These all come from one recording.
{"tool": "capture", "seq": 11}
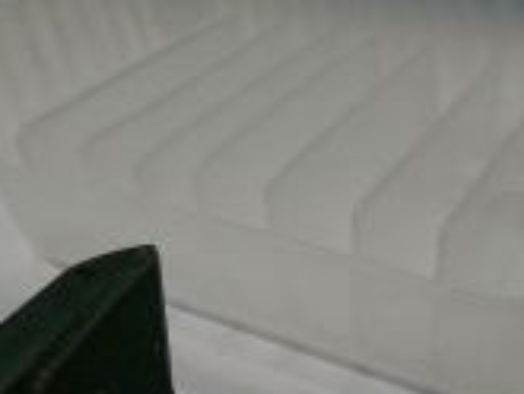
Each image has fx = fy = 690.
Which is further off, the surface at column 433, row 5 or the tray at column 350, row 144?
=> The surface at column 433, row 5.
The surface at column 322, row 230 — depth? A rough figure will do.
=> 23 cm.
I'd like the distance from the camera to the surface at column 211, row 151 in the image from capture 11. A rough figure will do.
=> 24 cm.
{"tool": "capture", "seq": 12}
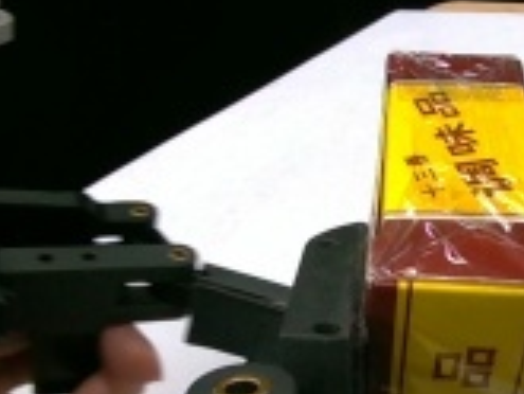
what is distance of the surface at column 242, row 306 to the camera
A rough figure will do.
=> 19 cm.
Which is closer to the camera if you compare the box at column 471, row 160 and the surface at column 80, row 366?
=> The box at column 471, row 160.
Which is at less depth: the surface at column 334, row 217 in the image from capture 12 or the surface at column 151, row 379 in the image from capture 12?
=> The surface at column 151, row 379 in the image from capture 12.
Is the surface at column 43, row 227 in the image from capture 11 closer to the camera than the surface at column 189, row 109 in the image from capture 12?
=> Yep.
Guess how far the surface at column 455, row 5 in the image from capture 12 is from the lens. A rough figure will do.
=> 68 cm.
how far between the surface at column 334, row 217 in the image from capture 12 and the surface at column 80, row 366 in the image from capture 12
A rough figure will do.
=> 20 cm.
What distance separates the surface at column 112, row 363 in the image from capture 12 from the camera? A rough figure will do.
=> 19 cm.
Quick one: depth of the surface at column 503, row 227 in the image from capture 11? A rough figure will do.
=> 23 cm.
